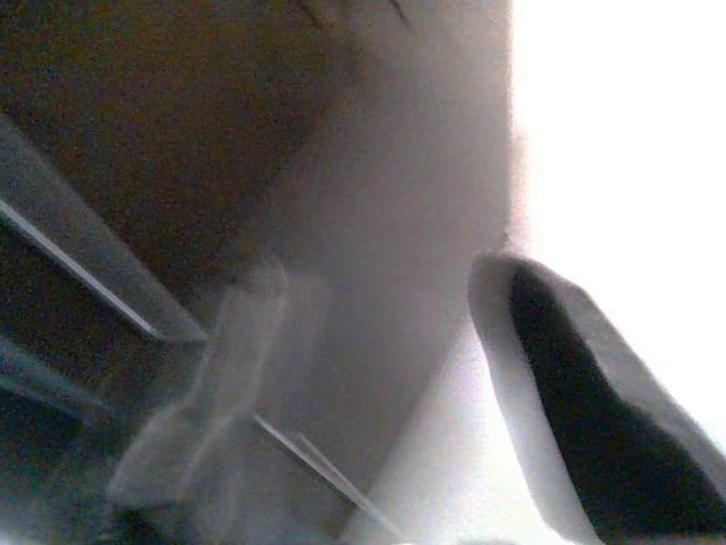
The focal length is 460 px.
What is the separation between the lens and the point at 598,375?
0.065 meters
